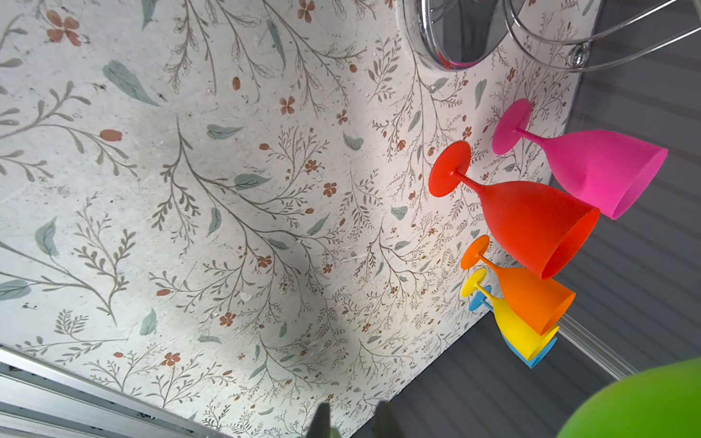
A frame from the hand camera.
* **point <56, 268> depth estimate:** 22.6 cm
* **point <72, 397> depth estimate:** 28.5 cm
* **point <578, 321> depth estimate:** 84.2 cm
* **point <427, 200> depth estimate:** 44.1 cm
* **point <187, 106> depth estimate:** 22.4 cm
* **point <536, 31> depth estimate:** 39.3 cm
